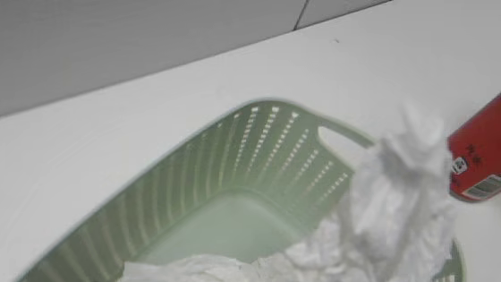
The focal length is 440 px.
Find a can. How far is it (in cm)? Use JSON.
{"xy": [476, 142], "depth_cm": 30.2}
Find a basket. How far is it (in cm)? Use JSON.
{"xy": [249, 185], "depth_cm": 28.9}
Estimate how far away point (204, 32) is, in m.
0.329
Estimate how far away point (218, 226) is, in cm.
28.9
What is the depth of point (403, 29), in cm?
40.2
